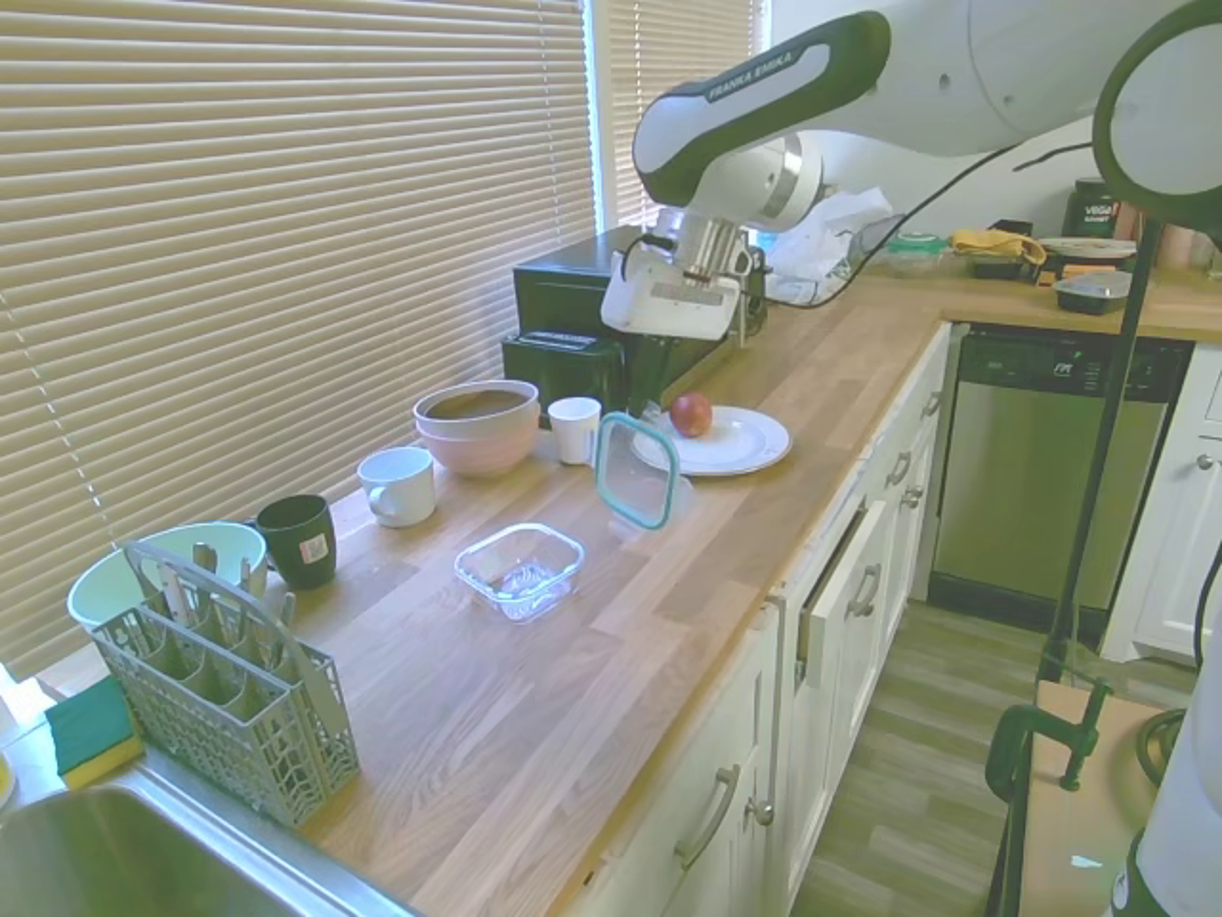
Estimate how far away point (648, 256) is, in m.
0.742
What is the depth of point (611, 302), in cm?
75.0
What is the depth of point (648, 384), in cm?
83.7
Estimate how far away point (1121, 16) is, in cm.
39.1
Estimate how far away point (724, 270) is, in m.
0.797
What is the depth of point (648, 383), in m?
0.836
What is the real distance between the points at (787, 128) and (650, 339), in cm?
29.9
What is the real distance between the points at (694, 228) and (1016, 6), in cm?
36.5
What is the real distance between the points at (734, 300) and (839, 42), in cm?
38.2
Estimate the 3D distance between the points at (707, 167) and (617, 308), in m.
0.171
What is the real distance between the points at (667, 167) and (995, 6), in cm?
26.3
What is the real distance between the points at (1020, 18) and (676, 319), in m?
0.430
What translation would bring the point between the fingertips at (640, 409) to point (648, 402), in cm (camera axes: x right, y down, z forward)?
0.8, -0.8, -1.6
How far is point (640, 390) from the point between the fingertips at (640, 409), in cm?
2.6
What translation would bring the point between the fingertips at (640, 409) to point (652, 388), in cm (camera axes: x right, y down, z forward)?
1.2, -2.2, -2.1
